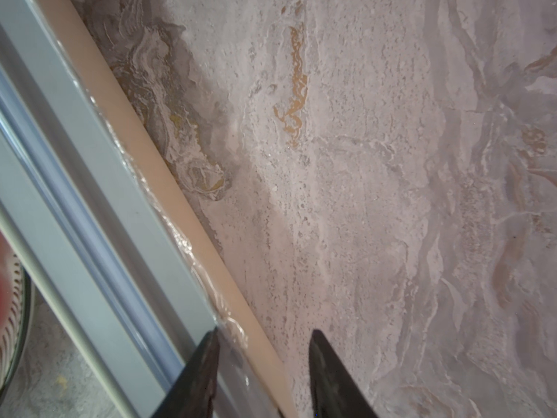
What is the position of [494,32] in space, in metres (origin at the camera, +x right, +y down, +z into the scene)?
(0.152, -0.117, 0.184)

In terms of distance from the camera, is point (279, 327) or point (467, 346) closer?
point (279, 327)

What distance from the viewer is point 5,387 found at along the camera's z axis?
10.1cm

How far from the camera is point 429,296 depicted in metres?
0.183

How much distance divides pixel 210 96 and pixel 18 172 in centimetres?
10.1

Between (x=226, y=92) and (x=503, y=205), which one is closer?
(x=226, y=92)

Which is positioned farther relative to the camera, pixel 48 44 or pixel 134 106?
pixel 134 106

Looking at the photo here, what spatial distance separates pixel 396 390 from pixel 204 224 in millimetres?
172

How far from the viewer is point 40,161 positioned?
7.9cm

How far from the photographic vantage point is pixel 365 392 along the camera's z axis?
17.7 centimetres

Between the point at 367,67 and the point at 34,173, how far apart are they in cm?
18.5

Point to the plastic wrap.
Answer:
[174, 232]

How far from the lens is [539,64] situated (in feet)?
0.631

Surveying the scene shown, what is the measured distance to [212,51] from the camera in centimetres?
14.9

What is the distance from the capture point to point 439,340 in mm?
186

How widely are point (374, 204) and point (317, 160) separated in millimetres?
48

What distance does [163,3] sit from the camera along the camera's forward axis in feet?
0.466

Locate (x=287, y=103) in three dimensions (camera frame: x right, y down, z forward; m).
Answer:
(0.005, -0.064, 0.159)
